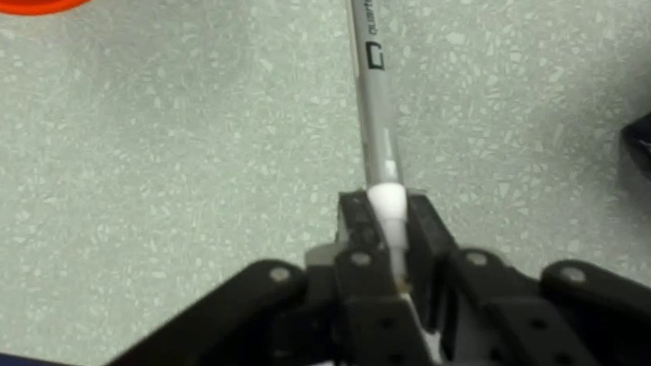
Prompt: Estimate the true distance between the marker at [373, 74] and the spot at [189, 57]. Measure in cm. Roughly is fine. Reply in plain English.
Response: Going straight from the marker at [373, 74] to the spot at [189, 57] covers 10 centimeters.

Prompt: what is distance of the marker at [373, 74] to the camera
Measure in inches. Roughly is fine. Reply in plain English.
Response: In this image, the depth of the marker at [373, 74] is roughly 7 inches.

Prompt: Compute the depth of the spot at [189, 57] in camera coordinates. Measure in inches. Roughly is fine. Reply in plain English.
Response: The z-distance from the camera to the spot at [189, 57] is 10 inches.

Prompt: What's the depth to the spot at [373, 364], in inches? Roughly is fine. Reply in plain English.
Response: In this image, the depth of the spot at [373, 364] is roughly 4 inches.

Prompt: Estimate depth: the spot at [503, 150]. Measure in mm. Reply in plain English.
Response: The camera sees the spot at [503, 150] at a depth of 267 millimeters.

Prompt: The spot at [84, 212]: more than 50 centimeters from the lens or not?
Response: No

